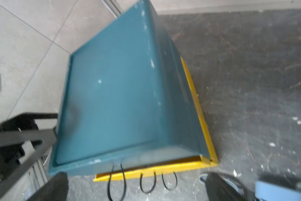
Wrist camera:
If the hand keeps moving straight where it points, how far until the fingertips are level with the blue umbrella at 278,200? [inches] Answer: 2.5in
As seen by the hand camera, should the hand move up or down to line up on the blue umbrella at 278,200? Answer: down
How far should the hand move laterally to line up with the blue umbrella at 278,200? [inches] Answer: right by 7.5in
